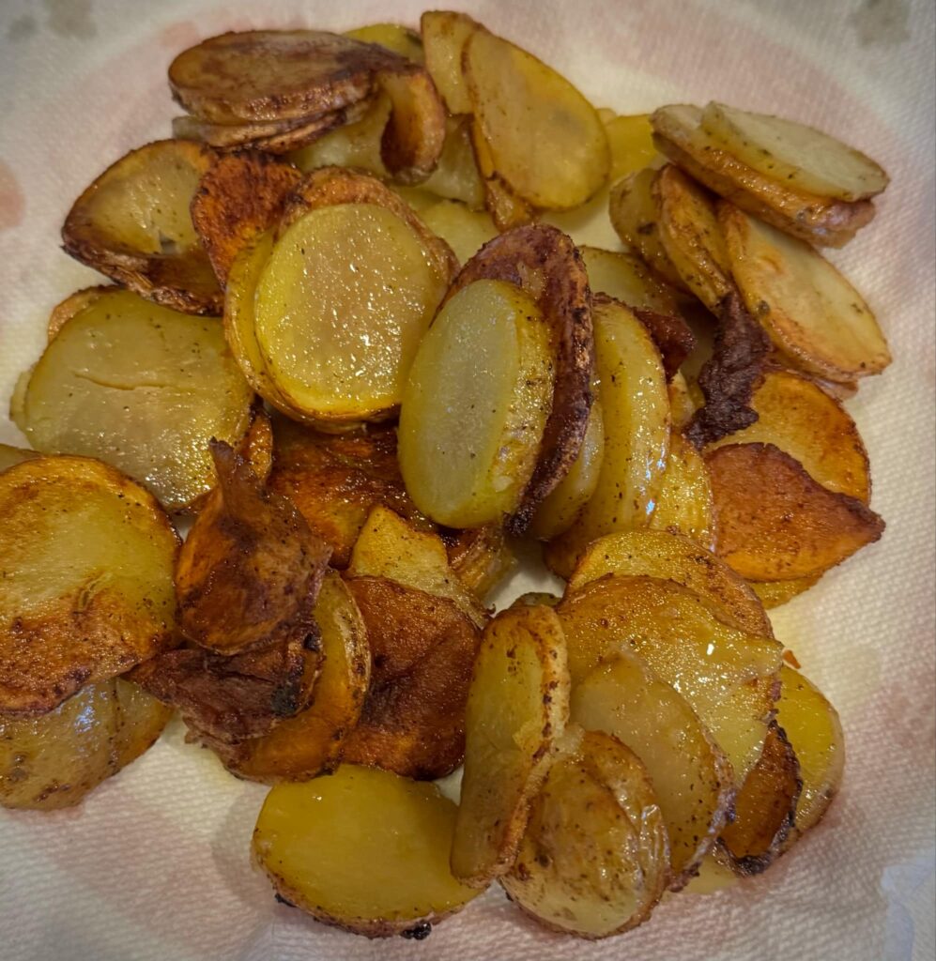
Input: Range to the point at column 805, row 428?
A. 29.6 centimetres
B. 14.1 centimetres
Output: A
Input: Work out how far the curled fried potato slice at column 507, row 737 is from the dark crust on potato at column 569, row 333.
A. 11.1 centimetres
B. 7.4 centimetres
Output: B
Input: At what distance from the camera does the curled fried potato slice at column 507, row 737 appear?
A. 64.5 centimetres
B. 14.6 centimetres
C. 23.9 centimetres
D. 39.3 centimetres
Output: C
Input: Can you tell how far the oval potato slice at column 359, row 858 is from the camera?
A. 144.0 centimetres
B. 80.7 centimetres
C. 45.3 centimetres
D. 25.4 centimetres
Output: D
